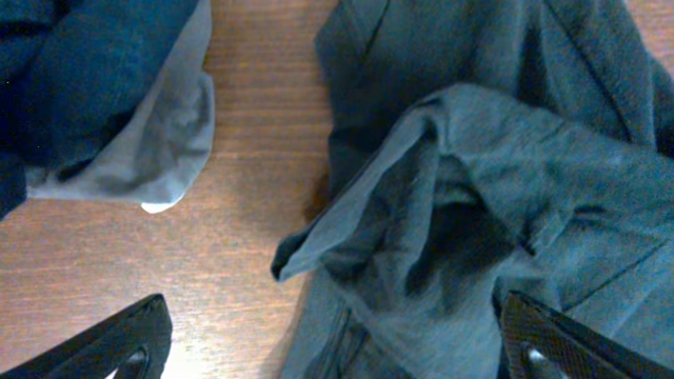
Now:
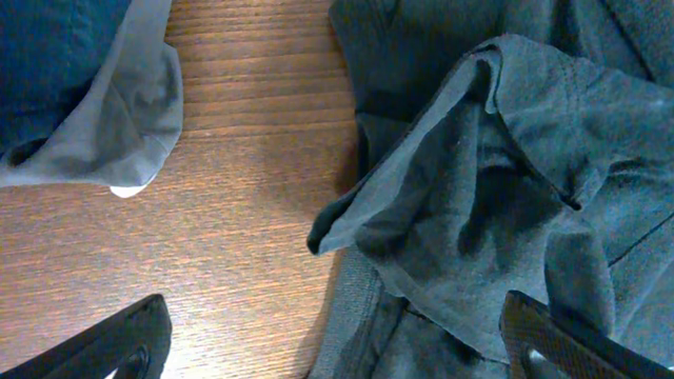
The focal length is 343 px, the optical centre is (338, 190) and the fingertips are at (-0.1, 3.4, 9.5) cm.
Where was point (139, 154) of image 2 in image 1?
[172, 174]
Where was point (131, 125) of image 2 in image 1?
[166, 147]
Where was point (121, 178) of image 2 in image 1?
[154, 197]
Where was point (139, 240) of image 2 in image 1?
[163, 253]
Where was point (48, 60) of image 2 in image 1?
[102, 89]
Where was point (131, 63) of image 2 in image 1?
[172, 89]
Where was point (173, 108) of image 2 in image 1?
[204, 132]
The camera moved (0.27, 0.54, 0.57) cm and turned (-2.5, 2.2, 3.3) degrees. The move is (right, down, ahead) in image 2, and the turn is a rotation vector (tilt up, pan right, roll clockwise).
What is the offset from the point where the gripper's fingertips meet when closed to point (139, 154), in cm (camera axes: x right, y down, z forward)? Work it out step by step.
Same point in image 1: (172, 174)
Lens distortion: small
With the camera's turn undone = (172, 174) rotated by (2.5, -2.2, -3.3) degrees = (154, 169)
Parallax in x = 154 - 139 = 15 px
Pixels from centre = 154 - 338 = -184 px
Depth = (focal length * move right - pixels from centre * move ahead) / parallax = (343 * 0.27 - (-184) * 0.57) / 15 = (92.61 - (-104.88)) / 15 = 197.49 / 15 = 13.2 cm
Right of the camera = (x - centre x) * depth / focal length = (139 - 338) * 13.2 / 343 = -7.7 cm
Down from the camera = (y - centre y) * depth / focal length = (154 - 190) * 13.2 / 343 = -1.4 cm
From the fingertips = (right, down, depth) - fingertips = (-7.7, -1.4, 13.2) - (-0.1, 3.4, 9.5) = (-7.6, -4.8, 3.7) cm
Would the fingertips close on that exact spot? no
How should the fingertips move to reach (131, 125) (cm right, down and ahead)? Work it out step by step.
Same point in image 1: (166, 147)
Lens distortion: small
With the camera's turn undone = (166, 147) rotated by (2.5, -2.2, -3.3) degrees = (145, 141)
Parallax in y = 141 - 125 = 16 px
Pixels from centre = 141 - 190 = -49 px
Depth = (focal length * move down - pixels from centre * move ahead) / parallax = (343 * 0.54 - (-49) * 0.57) / 16 = (185.22 - (-27.93)) / 16 = 213.15 / 16 = 13.3 cm
Right of the camera = (x - centre x) * depth / focal length = (131 - 338) * 13.3 / 343 = -8.0 cm
Down from the camera = (y - centre y) * depth / focal length = (125 - 190) * 13.3 / 343 = -2.5 cm
From the fingertips = (right, down, depth) - fingertips = (-8.0, -2.5, 13.3) - (-0.1, 3.4, 9.5) = (-7.9, -5.9, 3.8) cm
Would the fingertips close on that exact spot? no
